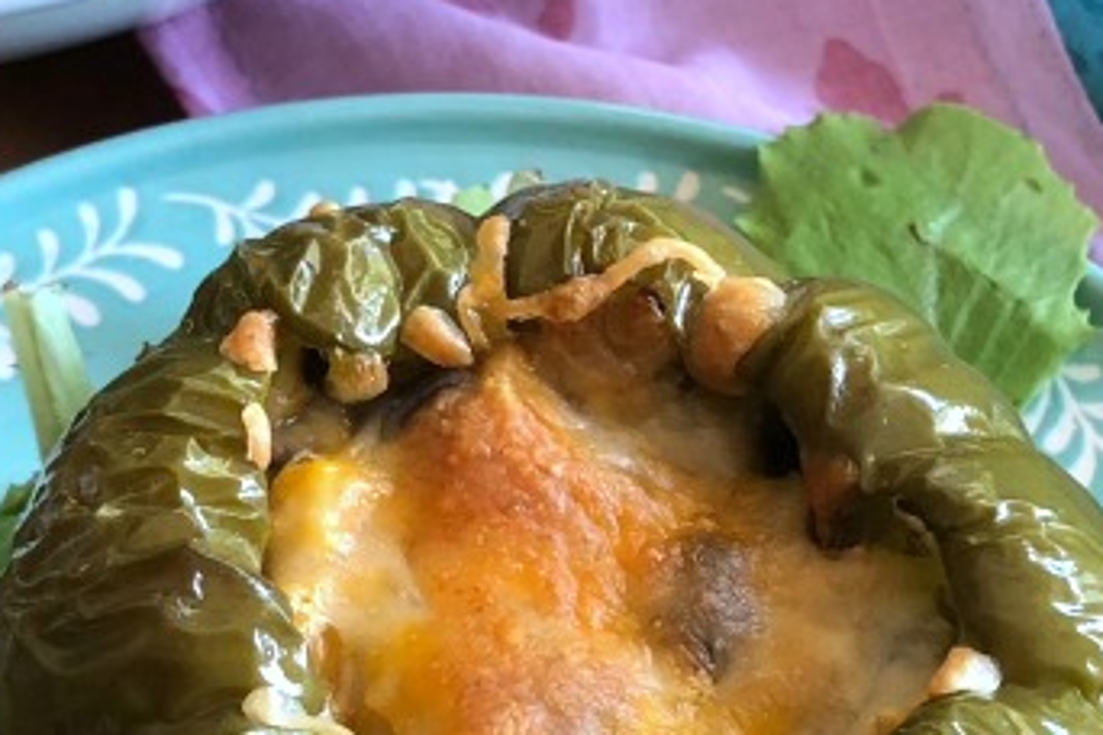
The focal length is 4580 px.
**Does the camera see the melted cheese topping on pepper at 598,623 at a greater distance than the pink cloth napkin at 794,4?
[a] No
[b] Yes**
[a]

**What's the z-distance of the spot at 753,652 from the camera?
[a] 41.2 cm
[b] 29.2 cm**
[a]

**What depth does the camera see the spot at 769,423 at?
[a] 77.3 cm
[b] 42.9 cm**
[b]

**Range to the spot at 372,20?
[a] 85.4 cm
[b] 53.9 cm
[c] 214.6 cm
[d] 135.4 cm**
[b]

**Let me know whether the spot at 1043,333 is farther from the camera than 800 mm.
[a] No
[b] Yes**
[a]

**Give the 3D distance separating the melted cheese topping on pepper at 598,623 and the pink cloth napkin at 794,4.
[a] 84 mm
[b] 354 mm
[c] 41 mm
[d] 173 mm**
[d]

